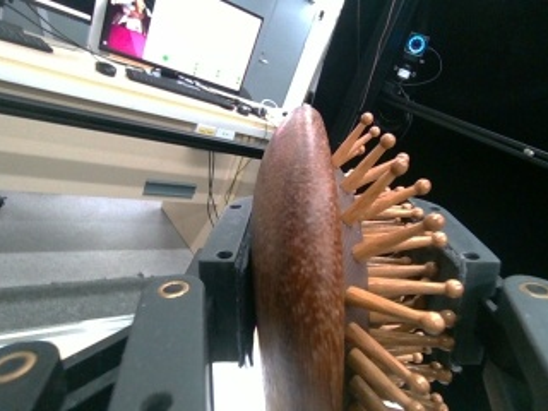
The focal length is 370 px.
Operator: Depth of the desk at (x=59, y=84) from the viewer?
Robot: 1092 mm.
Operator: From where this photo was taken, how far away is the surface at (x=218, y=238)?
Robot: 89 mm.
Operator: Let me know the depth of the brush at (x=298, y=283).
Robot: 68 mm.
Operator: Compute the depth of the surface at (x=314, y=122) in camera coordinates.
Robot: 91 mm.
